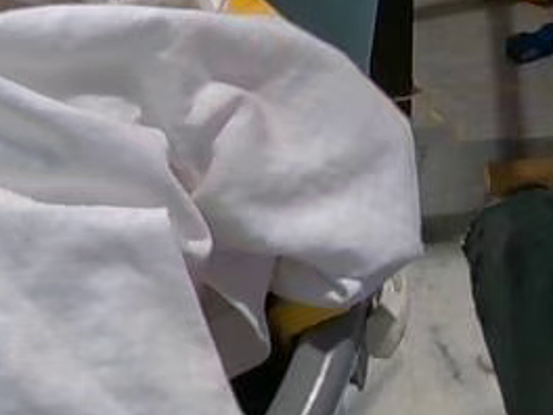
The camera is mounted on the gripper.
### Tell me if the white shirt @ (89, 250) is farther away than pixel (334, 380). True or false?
False

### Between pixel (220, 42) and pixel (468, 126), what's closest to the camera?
Pixel (220, 42)

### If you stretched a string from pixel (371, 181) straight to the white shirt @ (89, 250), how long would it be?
Approx. 0.09 metres

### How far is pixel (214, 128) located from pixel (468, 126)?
Approx. 0.97 metres

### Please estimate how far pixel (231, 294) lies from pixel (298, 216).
Approx. 0.03 metres

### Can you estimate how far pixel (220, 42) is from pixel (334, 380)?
Approx. 0.10 metres

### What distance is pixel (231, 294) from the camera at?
Approx. 0.22 metres

